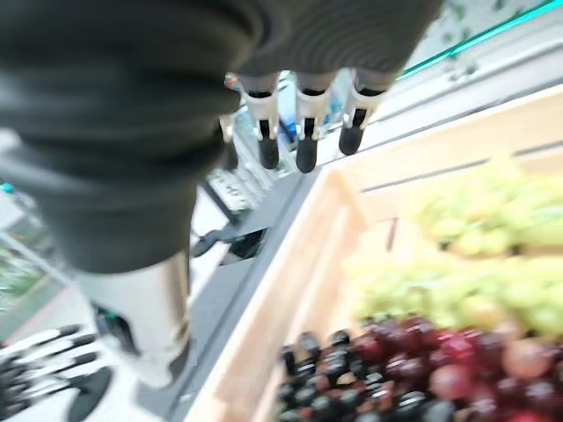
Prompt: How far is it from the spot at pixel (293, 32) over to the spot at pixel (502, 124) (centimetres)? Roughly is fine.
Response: 33 centimetres

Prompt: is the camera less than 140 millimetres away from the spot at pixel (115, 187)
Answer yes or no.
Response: yes

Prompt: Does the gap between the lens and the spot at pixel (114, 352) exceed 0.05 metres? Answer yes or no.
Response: yes

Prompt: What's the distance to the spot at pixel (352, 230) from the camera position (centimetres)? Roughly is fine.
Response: 44 centimetres

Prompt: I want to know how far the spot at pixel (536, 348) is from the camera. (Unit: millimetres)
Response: 161 millimetres

